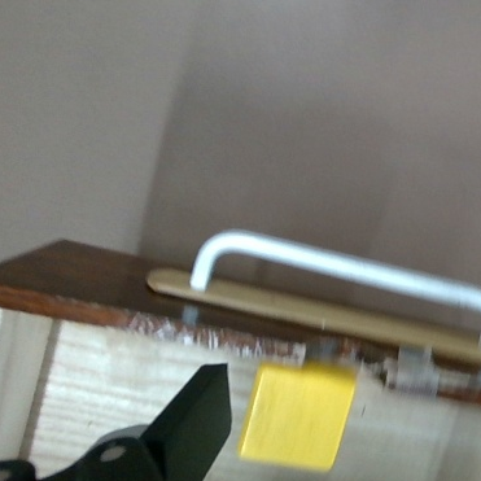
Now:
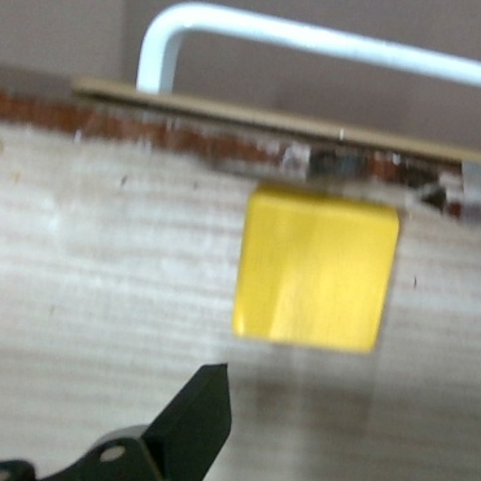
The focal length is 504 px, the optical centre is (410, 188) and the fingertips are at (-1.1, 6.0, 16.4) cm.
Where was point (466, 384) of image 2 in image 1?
out of view
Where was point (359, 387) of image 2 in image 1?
out of view
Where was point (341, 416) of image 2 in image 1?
out of view
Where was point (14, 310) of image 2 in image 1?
[60, 424]
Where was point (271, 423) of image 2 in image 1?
out of view
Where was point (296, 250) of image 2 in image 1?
[286, 402]
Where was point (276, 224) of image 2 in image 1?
[275, 385]
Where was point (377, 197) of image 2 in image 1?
[343, 363]
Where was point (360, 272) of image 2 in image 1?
[327, 417]
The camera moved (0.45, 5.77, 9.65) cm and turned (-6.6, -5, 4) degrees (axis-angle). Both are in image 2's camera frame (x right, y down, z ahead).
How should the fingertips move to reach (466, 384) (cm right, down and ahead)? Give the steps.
Same point in image 1: out of view, so can't triangulate
Depth ≈ 23.3 cm
Right of the camera = (x - centre x) × depth / focal length = (466 - 410) × 23.3 / 504 = 2.6 cm
Down from the camera = (y - centre y) × depth / focal length = (384 - 188) × 23.3 / 504 = 9.1 cm
Offset = (right, down, depth) - fingertips = (2.6, 9.1, 23.3) - (-1.1, 6.0, 16.4) = (3.7, 3.1, 6.9) cm
Between the fingers? no
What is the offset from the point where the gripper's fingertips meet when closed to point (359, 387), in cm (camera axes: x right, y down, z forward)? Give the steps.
Same point in image 1: out of view, so can't triangulate
Depth ≈ 22.8 cm
Right of the camera = (x - centre x) × depth / focal length = (359 - 410) × 22.8 / 504 = -2.3 cm
Down from the camera = (y - centre y) × depth / focal length = (387 - 188) × 22.8 / 504 = 9.0 cm
Offset = (right, down, depth) - fingertips = (-2.3, 9.0, 22.8) - (-1.1, 6.0, 16.4) = (-1.2, 3.0, 6.4) cm
Between the fingers? no
